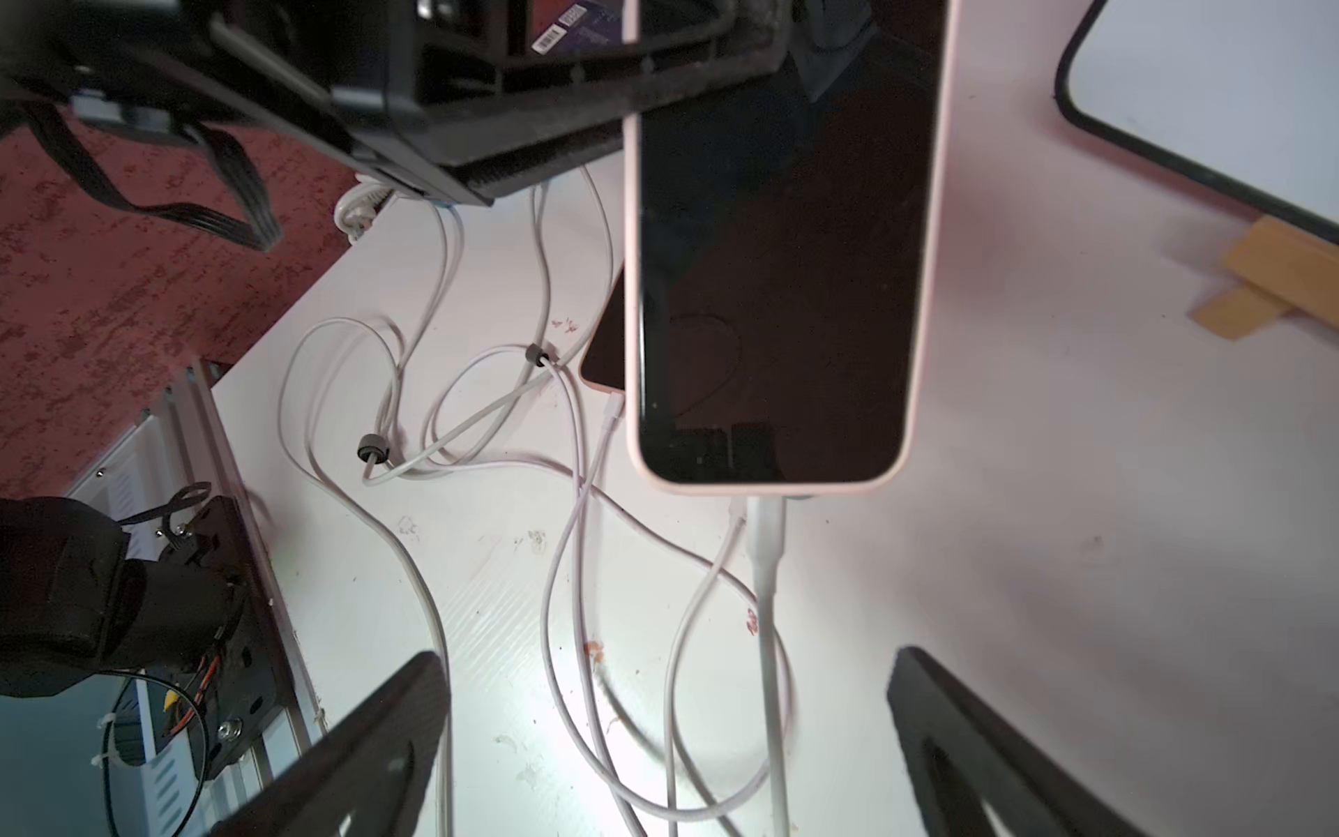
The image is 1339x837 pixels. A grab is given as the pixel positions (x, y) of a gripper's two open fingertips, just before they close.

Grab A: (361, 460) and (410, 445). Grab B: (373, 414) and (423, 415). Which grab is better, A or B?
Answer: A

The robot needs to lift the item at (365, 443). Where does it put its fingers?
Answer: [[368, 487], [395, 429]]

